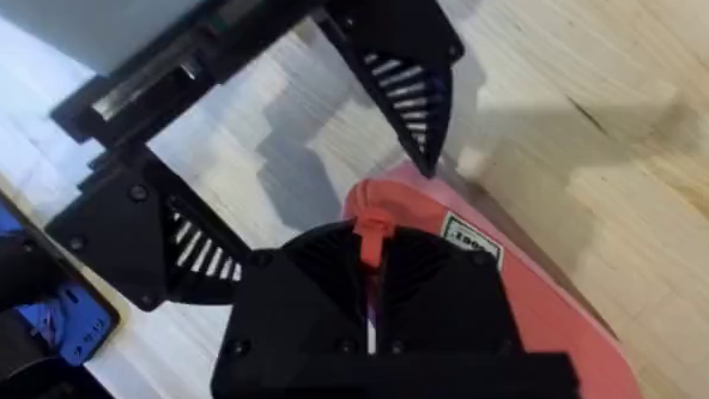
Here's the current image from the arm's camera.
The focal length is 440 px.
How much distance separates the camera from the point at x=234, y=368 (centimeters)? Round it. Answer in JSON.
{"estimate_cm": 13}
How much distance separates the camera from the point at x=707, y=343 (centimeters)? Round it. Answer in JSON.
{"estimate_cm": 28}
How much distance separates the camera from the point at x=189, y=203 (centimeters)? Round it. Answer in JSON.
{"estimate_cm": 19}
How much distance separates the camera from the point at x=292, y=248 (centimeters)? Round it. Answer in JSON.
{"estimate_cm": 17}
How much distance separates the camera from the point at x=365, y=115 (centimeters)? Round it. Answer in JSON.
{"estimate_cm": 32}
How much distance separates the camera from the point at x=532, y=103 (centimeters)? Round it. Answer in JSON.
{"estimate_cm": 29}
